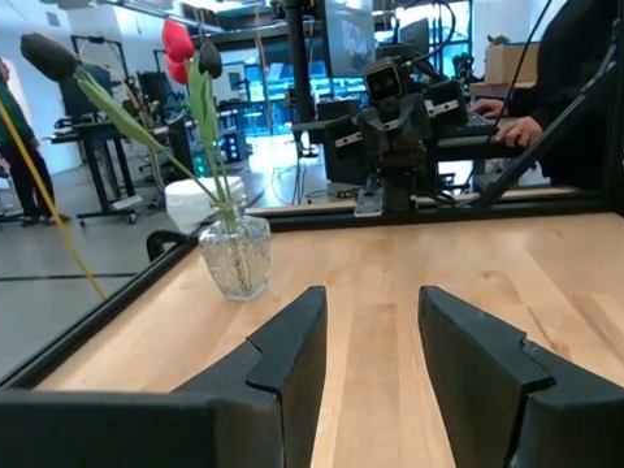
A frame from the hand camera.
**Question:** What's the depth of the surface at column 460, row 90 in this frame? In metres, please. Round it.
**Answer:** Roughly 0.54m from the viewpoint.

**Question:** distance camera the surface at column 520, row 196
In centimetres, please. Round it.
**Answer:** The surface at column 520, row 196 sits about 76cm away.

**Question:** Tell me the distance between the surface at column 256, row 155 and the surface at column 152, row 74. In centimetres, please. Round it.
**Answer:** Roughly 143cm in a straight line.

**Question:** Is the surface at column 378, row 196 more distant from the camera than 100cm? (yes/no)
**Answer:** no

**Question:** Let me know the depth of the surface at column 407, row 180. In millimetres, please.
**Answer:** Maybe 739mm.

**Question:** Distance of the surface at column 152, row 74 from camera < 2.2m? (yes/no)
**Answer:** no

